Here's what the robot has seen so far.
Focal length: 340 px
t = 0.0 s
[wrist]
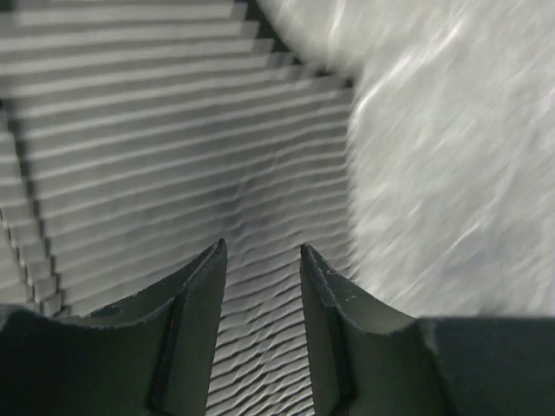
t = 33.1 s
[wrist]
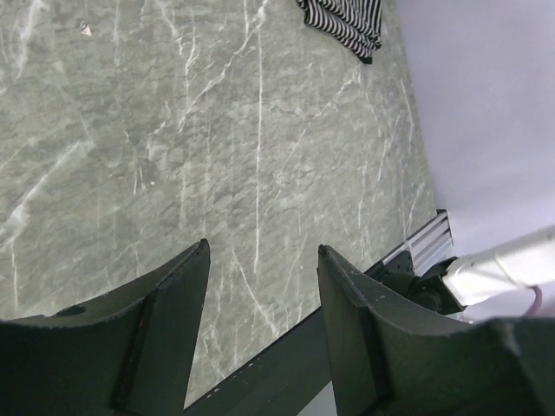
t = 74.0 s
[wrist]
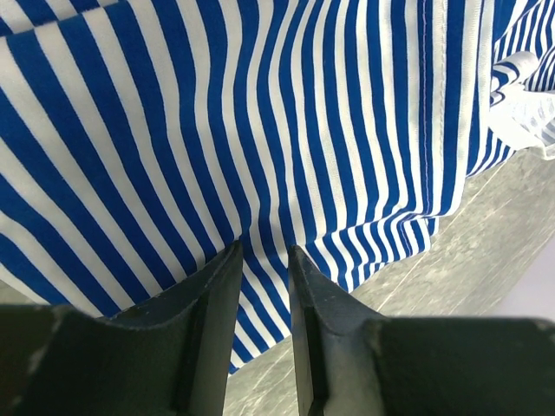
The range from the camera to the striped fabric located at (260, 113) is 123 millimeters.
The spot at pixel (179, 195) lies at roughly 123 millimeters from the camera.
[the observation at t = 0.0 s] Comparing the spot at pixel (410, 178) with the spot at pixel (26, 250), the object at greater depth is the spot at pixel (410, 178).
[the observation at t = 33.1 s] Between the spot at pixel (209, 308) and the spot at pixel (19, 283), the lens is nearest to the spot at pixel (19, 283).
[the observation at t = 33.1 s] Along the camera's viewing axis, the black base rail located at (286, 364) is 479 millimeters out.
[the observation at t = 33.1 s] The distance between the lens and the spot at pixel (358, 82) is 596 millimeters.
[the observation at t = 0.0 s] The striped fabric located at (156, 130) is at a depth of 183 millimeters.
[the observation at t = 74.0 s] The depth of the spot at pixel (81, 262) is 116 millimeters.
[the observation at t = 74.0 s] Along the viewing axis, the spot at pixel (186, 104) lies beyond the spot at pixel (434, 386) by 78 millimeters.
